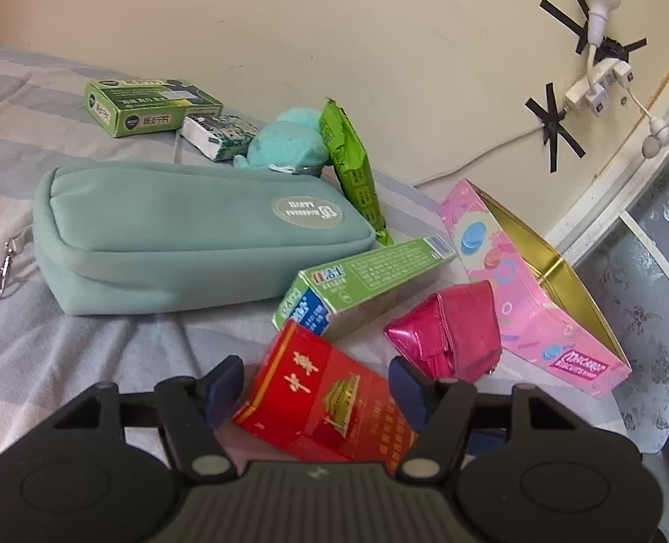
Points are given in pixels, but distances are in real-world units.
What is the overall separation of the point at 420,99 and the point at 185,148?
1.142ft

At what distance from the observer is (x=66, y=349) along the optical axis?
0.115 metres

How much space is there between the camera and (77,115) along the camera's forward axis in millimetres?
228

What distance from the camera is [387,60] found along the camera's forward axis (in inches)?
16.33

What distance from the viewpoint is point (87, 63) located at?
313 mm

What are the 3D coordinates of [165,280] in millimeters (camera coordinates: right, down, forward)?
(-72, 4, 140)

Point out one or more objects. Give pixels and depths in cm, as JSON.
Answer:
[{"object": "green snack packet", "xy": [353, 165], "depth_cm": 24.8}, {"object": "red cigarette box", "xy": [320, 403], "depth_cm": 14.8}, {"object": "open pink tin", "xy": [515, 288], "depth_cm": 32.7}, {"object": "teal plush", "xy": [291, 141], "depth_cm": 26.4}, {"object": "pink wallet", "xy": [448, 336], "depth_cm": 21.2}, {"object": "long green toothpaste box", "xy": [372, 274], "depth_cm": 21.4}]

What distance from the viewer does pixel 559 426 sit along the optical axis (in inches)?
2.80

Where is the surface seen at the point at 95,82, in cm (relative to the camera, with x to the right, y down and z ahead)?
(-21.3, -17.5, 23.4)

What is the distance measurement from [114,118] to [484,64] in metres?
0.487

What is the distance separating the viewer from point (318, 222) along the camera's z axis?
227 mm

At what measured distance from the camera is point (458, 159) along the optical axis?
0.554 meters

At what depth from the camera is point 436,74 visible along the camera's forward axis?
1.441 ft

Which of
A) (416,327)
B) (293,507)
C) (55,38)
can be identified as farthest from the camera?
(55,38)

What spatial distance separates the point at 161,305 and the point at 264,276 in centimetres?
5.6

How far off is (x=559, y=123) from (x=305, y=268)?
0.613 meters

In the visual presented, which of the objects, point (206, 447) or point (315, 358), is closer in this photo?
point (206, 447)
